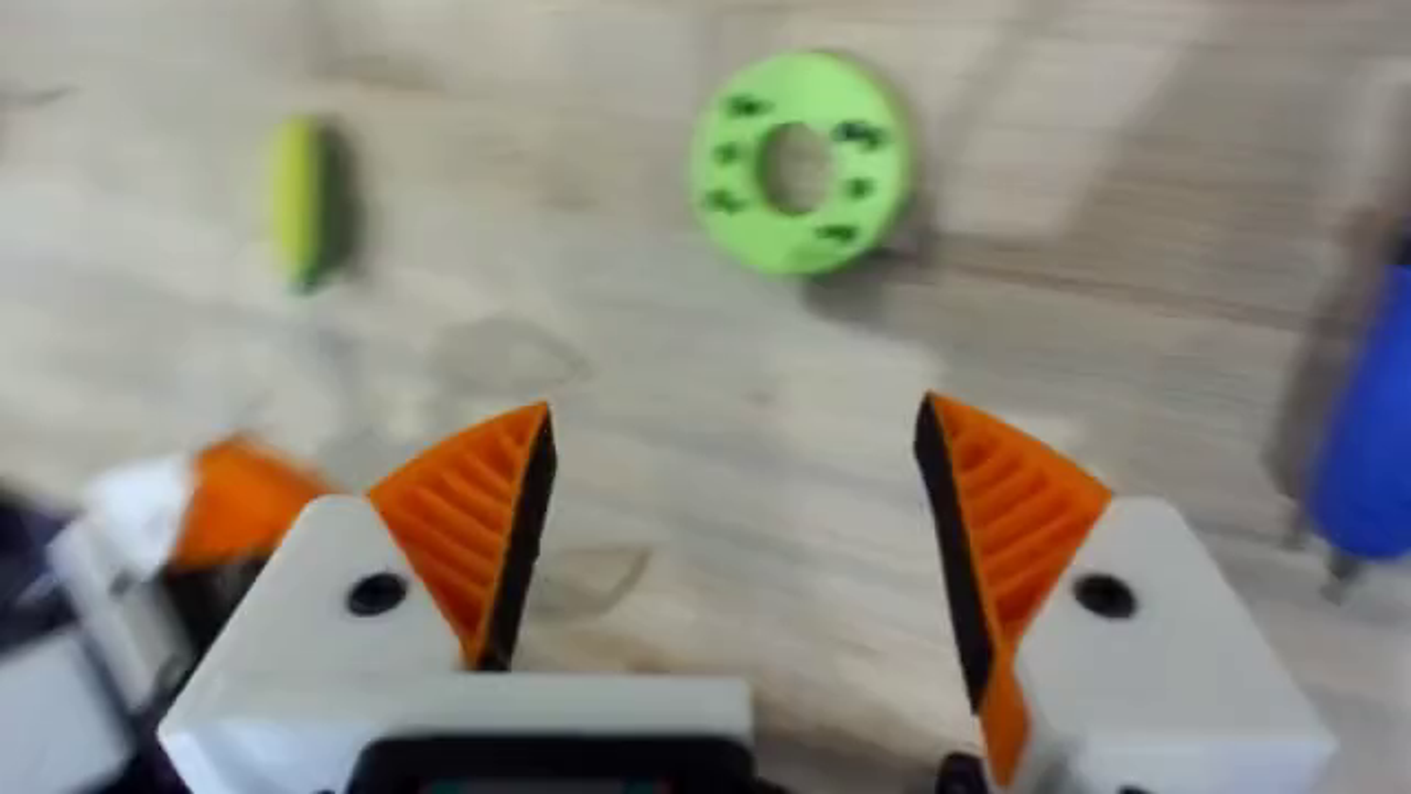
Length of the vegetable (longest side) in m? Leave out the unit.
0.090

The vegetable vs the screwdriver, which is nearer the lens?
screwdriver

